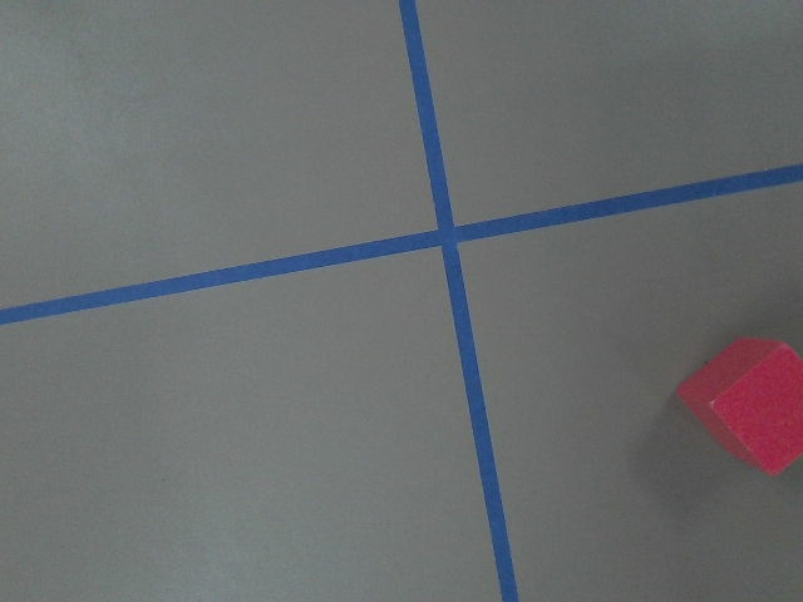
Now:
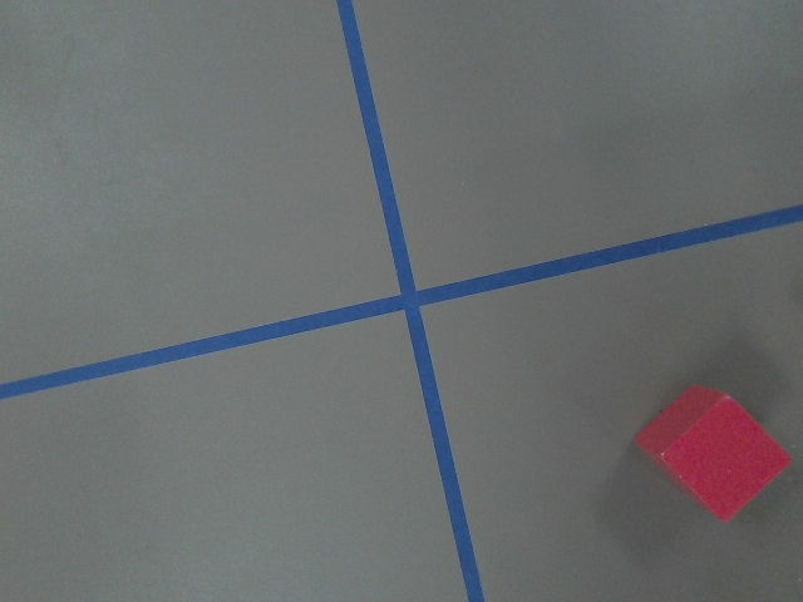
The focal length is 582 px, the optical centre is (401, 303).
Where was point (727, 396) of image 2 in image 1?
[785, 346]
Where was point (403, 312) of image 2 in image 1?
[439, 249]
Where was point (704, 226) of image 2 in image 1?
[765, 169]
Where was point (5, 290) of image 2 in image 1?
[22, 208]
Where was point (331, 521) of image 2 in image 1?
[355, 461]
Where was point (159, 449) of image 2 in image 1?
[179, 380]
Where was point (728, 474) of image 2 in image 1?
[780, 426]
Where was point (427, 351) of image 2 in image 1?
[462, 290]
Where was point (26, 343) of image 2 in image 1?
[43, 264]
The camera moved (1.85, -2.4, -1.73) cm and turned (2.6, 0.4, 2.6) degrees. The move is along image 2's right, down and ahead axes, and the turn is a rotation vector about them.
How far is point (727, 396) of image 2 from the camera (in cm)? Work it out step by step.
Match in image 1: (785, 346)
Lens distortion: small
Without the rotation = (785, 346) rotated by (-2.6, -0.4, -2.6) degrees = (783, 355)
Disparity in x = 783 - 727 = 56 px
Pixels from centre = 783 - 401 = 382 px
Depth = (focal length * move right - pixels from centre * move ahead) / disparity = (582 * 1.85 - 382 * (-1.73)) / 56 = (1076.7 - (-660.86)) / 56 = 1737.56 / 56 = 31.0 cm
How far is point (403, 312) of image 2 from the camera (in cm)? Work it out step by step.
Match in image 1: (439, 249)
Lens distortion: small
Without the rotation = (439, 249) rotated by (-2.6, -0.4, -2.6) degrees = (433, 274)
Disparity in y = 274 - 312 = -38 px
Pixels from centre = 274 - 303 = -29 px
Depth = (focal length * move down - pixels from centre * move ahead) / disparity = (582 * (-2.4) - (-29) * (-1.73)) / (-38) = (-1396.8 - 50.17) / (-38) = -1446.97 / (-38) = 38.1 cm
